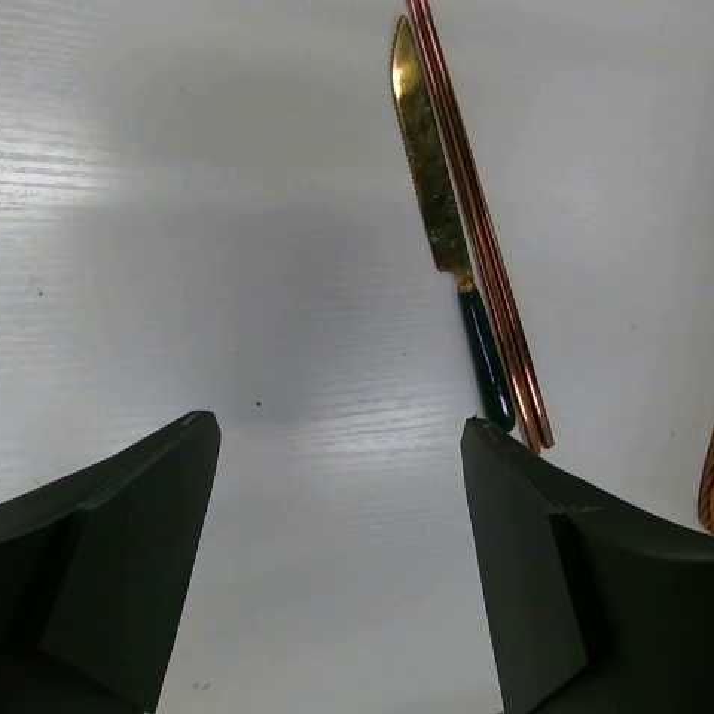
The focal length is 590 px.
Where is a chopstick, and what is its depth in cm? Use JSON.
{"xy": [522, 375], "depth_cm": 30.2}
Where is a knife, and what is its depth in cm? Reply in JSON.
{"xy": [409, 88], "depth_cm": 23.6}
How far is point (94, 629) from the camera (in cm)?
8.3
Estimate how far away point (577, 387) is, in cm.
32.1
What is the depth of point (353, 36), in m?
0.224
